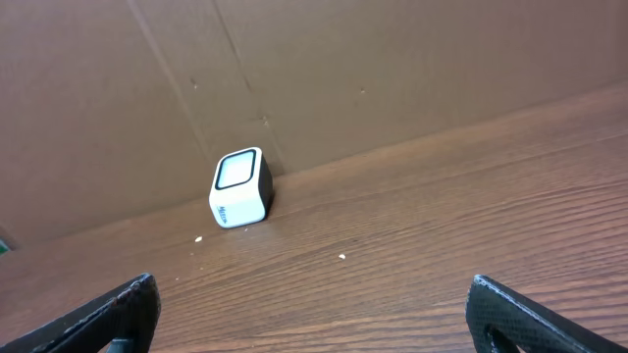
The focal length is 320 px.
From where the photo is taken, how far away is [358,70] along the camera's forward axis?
562mm

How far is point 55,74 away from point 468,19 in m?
0.768

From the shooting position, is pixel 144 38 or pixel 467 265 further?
pixel 144 38

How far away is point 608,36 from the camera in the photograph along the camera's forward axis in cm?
50.5

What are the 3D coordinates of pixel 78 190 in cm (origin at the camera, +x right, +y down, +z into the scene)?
(-54.7, 3.7, 74.4)

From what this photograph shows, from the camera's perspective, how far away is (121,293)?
7.8 centimetres

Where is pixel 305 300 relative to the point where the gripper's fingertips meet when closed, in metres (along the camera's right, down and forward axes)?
(-0.006, 0.101, 0.248)

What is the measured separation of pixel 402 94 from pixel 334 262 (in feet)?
1.131

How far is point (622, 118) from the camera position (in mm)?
442

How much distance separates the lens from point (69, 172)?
2.369 ft

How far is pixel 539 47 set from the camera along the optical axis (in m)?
0.520

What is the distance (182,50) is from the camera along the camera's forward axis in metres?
0.576

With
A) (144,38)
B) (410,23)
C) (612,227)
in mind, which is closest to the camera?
(612,227)

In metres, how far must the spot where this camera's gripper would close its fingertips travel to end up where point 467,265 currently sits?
0.273

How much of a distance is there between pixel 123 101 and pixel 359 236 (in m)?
0.541

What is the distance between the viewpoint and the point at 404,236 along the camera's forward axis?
1.240 feet

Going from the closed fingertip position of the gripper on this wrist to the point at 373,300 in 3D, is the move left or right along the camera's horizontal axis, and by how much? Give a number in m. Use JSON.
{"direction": "right", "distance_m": 0.062}

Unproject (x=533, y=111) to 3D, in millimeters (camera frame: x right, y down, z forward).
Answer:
(383, -110, 544)

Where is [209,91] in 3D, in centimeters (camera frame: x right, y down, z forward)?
(-19.4, -15.9, 60.6)

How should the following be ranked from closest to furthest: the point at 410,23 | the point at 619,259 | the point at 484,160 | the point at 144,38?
the point at 619,259 → the point at 484,160 → the point at 410,23 → the point at 144,38

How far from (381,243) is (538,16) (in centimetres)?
45.0

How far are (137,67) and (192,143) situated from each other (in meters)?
0.173

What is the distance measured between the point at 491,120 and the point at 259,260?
0.468 m

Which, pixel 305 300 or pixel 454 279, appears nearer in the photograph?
pixel 454 279

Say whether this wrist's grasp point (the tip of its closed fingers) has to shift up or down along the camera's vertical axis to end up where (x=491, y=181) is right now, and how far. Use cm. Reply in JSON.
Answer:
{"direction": "up", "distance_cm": 2.6}

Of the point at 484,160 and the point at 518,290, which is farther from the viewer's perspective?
the point at 484,160

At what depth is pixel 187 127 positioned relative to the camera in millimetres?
644
